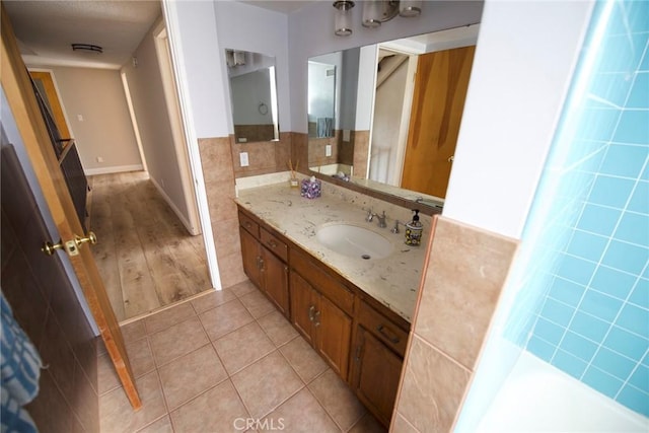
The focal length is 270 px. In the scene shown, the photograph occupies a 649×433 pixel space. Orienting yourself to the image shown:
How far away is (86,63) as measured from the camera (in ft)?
16.0

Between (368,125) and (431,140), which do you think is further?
(368,125)

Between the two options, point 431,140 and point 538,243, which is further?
point 431,140

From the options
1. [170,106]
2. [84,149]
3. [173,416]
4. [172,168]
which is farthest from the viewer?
[84,149]

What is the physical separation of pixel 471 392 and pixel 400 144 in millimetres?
1297

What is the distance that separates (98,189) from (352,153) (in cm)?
542

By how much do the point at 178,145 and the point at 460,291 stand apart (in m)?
3.08

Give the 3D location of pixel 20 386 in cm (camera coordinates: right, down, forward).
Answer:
(-55, 31, 49)

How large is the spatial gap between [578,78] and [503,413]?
1.31 metres

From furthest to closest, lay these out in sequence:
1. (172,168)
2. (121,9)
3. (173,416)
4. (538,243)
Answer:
1. (172,168)
2. (121,9)
3. (173,416)
4. (538,243)

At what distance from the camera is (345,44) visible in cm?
173

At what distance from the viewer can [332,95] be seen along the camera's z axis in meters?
1.93

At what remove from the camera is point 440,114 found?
1356 mm

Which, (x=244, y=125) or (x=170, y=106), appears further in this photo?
(x=170, y=106)

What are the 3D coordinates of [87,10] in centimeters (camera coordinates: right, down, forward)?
(-186, -162, 210)

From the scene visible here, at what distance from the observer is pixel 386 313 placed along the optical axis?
107 cm

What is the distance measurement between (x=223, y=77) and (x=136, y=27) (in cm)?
153

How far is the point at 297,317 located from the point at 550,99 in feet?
5.53

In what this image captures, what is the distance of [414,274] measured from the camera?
1.19m

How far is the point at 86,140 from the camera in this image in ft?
18.7

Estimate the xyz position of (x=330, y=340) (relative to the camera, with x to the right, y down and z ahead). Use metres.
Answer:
(0.03, 0.69, 1.49)

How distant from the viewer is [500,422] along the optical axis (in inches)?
43.1

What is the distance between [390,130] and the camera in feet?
5.36
